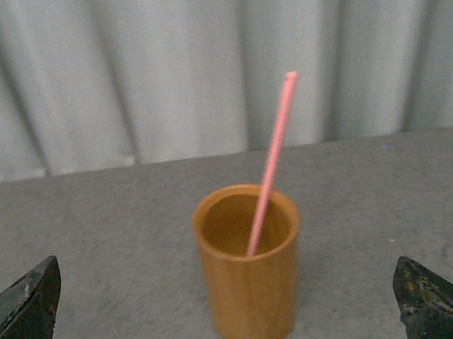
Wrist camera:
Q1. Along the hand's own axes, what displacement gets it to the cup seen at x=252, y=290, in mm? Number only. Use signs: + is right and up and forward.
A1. 41, -155, 142

